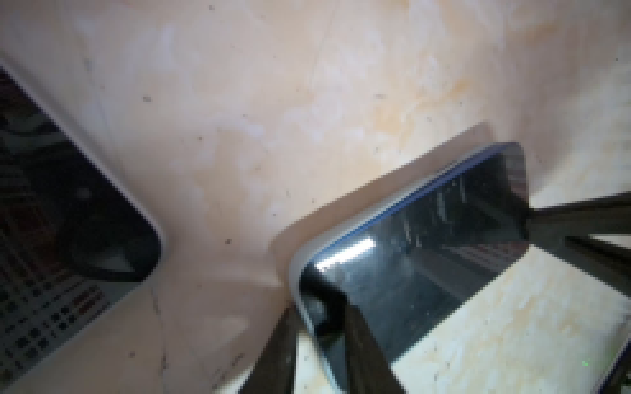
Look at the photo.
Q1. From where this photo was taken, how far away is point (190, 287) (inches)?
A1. 3.2 in

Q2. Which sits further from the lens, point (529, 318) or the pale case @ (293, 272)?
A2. point (529, 318)

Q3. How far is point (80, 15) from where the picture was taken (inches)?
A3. 2.5 in

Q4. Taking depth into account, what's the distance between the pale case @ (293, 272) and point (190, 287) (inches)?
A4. 1.5 in

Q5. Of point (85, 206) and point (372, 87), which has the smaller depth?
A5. point (85, 206)

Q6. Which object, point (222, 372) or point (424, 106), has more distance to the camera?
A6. point (424, 106)

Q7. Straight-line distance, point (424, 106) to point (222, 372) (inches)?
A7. 5.9 in

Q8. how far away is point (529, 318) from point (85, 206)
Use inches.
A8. 11.2 in

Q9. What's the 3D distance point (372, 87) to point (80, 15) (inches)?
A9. 4.0 in

